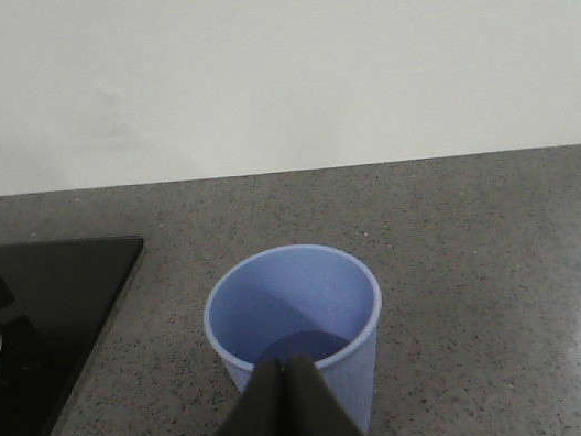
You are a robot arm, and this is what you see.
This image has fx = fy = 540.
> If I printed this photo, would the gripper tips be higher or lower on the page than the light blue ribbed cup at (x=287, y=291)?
Lower.
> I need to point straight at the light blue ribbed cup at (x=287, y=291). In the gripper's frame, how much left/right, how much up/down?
0.2 cm right / 5.2 cm down.
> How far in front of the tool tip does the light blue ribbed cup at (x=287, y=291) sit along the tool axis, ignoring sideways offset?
16.9 cm.
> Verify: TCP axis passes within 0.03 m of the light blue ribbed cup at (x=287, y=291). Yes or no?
No.
